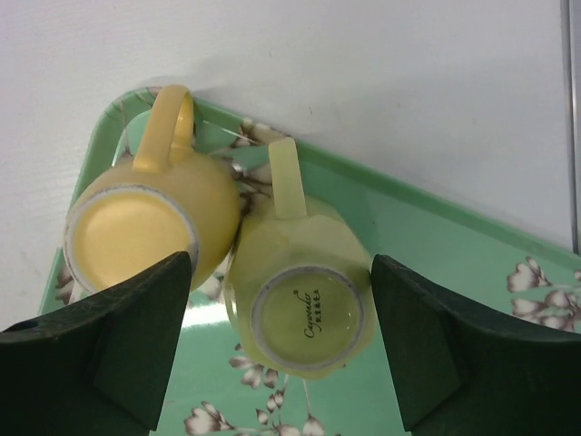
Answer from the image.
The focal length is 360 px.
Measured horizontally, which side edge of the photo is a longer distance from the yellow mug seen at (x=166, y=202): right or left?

right

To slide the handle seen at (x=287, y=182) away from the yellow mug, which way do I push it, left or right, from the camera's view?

right

